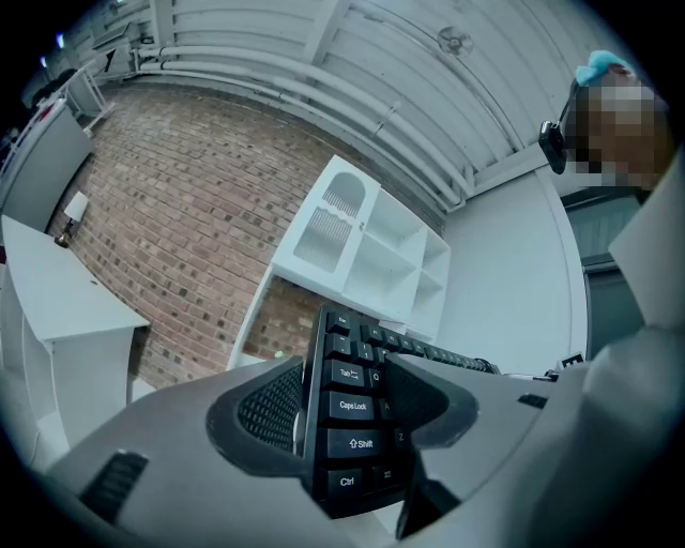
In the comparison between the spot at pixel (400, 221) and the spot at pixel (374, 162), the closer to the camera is the spot at pixel (400, 221).
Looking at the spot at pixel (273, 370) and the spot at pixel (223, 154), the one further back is the spot at pixel (223, 154).
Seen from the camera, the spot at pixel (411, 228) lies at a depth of 1.032 m.
